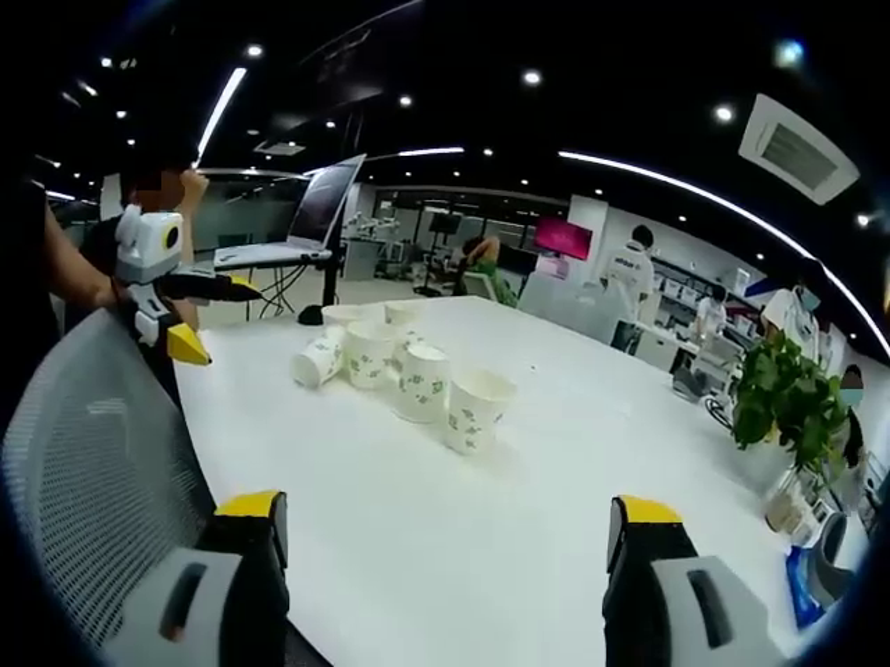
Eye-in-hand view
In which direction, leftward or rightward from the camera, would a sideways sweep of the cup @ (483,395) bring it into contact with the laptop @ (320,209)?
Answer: Leftward.
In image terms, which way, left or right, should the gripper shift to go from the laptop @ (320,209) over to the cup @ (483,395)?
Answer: Right.
